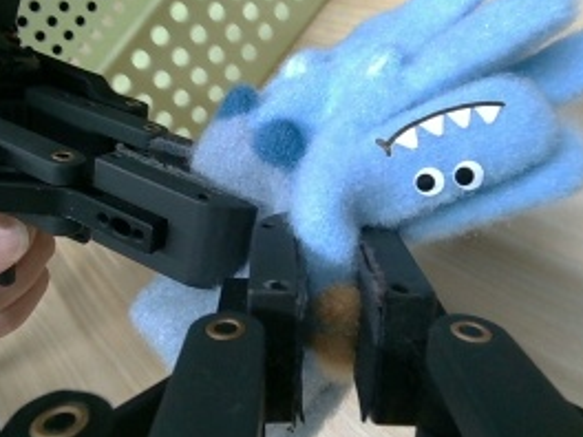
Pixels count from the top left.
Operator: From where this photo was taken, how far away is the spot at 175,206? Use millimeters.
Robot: 108 millimeters, roughly.
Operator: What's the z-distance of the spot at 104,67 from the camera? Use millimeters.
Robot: Close to 216 millimeters.
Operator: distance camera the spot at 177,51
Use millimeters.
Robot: It's 238 millimeters away.
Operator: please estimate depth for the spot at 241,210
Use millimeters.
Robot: Looks like 110 millimeters.
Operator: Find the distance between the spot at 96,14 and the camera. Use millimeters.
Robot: The spot at 96,14 sits about 389 millimeters away.
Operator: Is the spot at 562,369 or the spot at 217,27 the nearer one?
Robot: Pretty sure it's the spot at 562,369.
